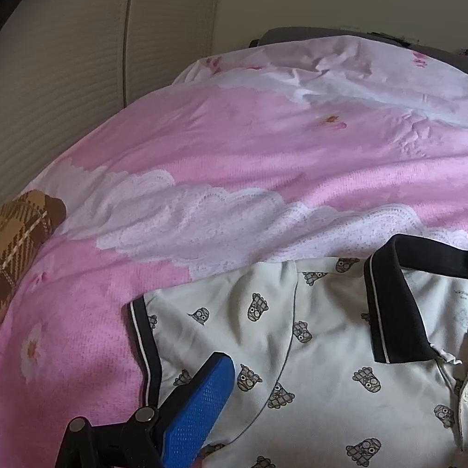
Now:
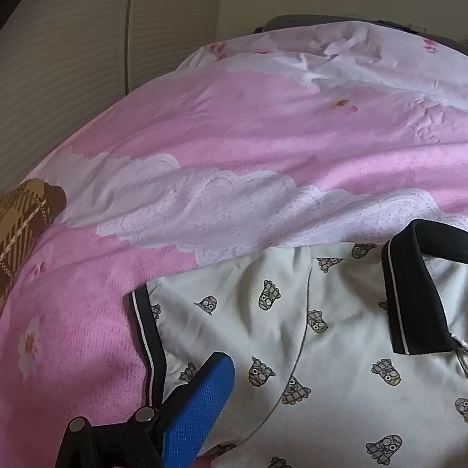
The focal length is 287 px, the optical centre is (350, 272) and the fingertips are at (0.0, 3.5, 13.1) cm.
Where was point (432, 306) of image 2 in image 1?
[412, 317]
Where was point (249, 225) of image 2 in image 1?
[239, 241]
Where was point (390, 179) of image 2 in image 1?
[374, 195]
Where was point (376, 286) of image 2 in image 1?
[359, 299]
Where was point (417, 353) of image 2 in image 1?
[397, 361]
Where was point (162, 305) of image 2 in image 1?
[158, 316]
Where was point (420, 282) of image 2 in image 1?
[399, 295]
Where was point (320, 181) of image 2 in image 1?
[307, 198]
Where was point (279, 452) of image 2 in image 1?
[264, 452]
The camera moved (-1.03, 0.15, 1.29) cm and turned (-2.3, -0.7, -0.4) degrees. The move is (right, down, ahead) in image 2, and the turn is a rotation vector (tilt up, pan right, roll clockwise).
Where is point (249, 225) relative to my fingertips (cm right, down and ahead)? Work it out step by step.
Match in image 1: (239, 241)
Lens distortion: small
Corrected for the turn = (239, 241) rotated by (2.3, 0.7, 0.4) degrees = (243, 229)
Parallax in x = 243 − 249 = -6 px, too small to triangulate
Estimated depth ≈ 24.5 cm
Right of the camera ≈ -9.2 cm
Down from the camera ≈ -4.2 cm
From the fingertips = (right, down, depth) − fingertips = (-9.2, -4.2, 24.5) − (0.0, 3.5, 13.1) = (-9.2, -7.7, 11.4) cm
Would the fingertips close on that exact spot? no
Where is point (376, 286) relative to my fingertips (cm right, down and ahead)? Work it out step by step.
Match in image 1: (359, 299)
Lens distortion: small
Corrected for the turn = (359, 299) rotated by (2.3, 0.7, 0.4) degrees = (362, 287)
Parallax in x = 362 − 376 = -14 px
Pixels from centre = 362 − 350 = 12 px
Depth = (focal length × move right − pixels from centre × move ahead) / parallax = (287 × (-1.03) − 12 × 1.29) / (-14) = (-295.61 − 15.48) / (-14) = -311.09 / (-14) = 22.2 cm
Right of the camera = (x − centre x) × depth / focal length = (376 − 350) × 22.2 / 287 = 2.0 cm
Down from the camera = (y − centre y) × depth / focal length = (286 − 272) × 22.2 / 287 = 1.1 cm
From the fingertips = (right, down, depth) − fingertips = (2.0, 1.1, 22.2) − (0.0, 3.5, 13.1) = (2.0, -2.4, 9.1) cm
Would the fingertips close on that exact spot? no
